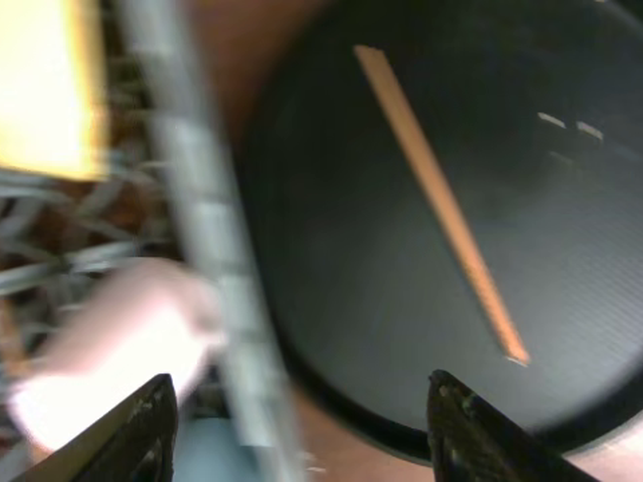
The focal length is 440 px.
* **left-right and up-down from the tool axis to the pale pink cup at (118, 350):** 8.3 cm to the left, 5.8 cm down
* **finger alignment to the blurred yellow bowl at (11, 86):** 11.2 cm to the left, 5.3 cm up
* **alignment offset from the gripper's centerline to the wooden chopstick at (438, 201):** 9.3 cm to the right, 3.6 cm down
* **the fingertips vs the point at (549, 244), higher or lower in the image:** lower
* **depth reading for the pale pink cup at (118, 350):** 19.6 cm
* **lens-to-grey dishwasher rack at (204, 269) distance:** 23.3 cm
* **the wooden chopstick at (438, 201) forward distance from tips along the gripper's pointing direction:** 21.4 cm
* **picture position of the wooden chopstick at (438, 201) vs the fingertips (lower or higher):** higher
